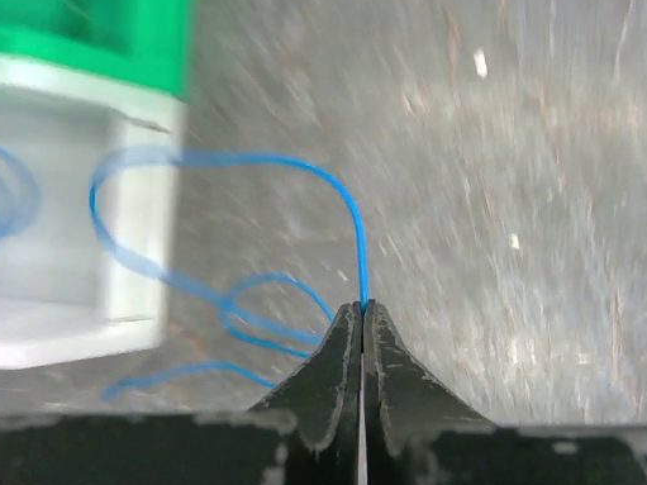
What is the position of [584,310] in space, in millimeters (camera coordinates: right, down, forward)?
(149, 39, 298)

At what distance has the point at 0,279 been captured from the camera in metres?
0.30

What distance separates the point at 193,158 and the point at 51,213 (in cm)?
7.8

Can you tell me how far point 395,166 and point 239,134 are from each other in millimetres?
85

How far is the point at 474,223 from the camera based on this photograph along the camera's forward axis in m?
0.30

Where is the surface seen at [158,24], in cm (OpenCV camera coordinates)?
(-7.2, -9.7, 24.9)

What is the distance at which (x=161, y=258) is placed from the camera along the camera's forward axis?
266 mm

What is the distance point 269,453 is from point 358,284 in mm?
266

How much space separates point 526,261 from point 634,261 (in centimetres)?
6.4

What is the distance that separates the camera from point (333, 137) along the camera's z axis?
0.29 m

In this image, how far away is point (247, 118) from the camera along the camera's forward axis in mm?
293

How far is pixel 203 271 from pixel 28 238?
3.56 inches

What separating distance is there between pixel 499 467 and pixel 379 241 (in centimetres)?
26.8

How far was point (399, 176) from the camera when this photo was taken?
294mm

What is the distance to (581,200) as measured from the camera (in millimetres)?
294

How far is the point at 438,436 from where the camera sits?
32mm

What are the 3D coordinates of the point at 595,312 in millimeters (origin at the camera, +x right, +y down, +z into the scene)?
(156, 40, 298)

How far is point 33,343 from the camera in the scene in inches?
9.00
